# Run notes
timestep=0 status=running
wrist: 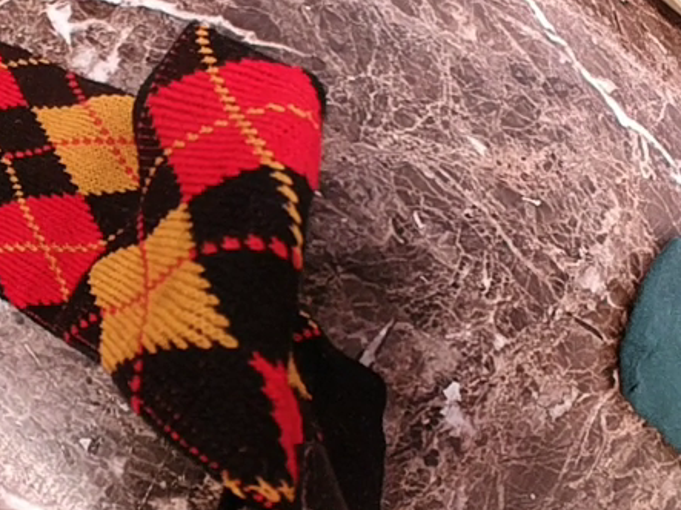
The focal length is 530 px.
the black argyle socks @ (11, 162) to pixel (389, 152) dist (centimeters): 12
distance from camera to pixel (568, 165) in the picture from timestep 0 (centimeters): 20
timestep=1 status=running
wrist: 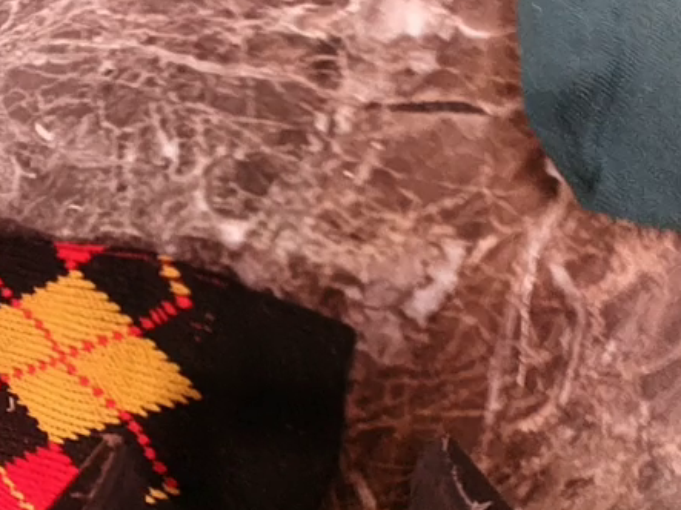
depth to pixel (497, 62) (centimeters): 9
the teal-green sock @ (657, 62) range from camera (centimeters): 8
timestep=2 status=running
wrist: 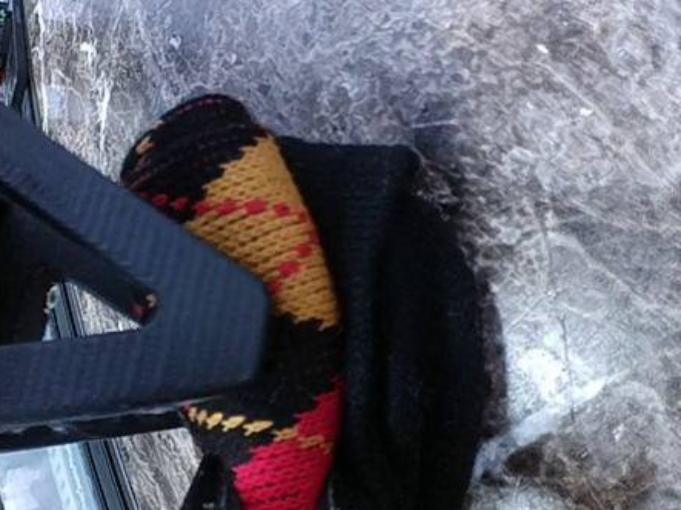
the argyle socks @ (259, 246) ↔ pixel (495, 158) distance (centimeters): 4
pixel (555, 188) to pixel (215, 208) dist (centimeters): 5
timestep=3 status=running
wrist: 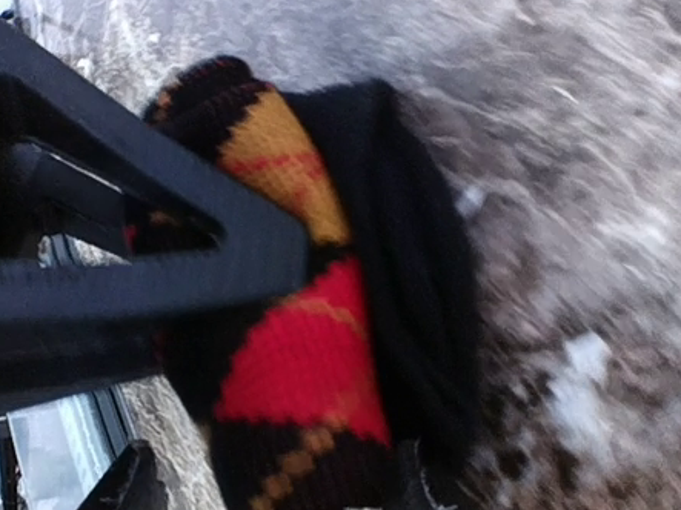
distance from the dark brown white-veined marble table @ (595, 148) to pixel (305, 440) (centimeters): 6
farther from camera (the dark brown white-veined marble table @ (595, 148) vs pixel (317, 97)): pixel (317, 97)
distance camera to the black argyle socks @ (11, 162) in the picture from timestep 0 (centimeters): 13
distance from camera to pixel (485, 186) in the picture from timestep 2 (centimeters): 8
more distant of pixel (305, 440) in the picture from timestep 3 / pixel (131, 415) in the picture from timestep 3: pixel (131, 415) in the picture from timestep 3
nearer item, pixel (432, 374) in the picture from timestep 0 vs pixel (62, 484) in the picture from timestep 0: pixel (62, 484) in the picture from timestep 0
